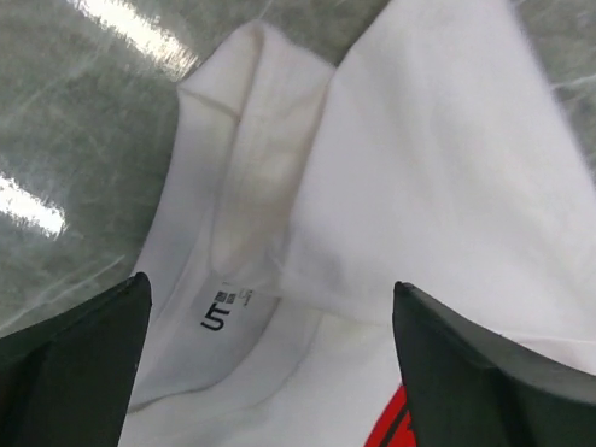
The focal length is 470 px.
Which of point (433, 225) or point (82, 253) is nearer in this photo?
point (82, 253)

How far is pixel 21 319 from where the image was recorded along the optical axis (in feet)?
0.630

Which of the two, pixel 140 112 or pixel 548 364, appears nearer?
pixel 548 364

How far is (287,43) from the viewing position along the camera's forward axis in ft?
0.660

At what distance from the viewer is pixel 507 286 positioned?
26.5 cm

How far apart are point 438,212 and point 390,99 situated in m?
0.064

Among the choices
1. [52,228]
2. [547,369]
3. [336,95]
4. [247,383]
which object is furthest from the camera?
[247,383]

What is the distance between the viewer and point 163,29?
7.25 inches

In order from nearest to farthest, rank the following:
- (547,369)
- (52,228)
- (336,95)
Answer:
(547,369)
(52,228)
(336,95)

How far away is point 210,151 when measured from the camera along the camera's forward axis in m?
0.201

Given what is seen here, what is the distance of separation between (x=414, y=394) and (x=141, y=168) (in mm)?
137

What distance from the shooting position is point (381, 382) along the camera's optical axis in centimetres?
26.2

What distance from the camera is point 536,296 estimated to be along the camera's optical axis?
0.883ft

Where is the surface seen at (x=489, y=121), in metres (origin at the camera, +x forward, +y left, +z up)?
(0.243, -0.097, 0.052)

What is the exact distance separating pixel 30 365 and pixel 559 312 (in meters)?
0.279

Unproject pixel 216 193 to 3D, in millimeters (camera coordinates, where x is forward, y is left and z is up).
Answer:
(206, 36, 13)

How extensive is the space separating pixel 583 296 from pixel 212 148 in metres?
0.227

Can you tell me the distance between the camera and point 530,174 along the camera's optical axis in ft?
0.829

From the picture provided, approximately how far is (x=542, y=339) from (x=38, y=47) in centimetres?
29.1

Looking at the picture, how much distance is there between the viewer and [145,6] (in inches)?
7.09

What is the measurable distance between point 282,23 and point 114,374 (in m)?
0.152

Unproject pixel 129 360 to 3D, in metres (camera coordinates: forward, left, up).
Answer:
(0.127, 0.046, -0.038)

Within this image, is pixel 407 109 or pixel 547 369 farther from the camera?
pixel 407 109
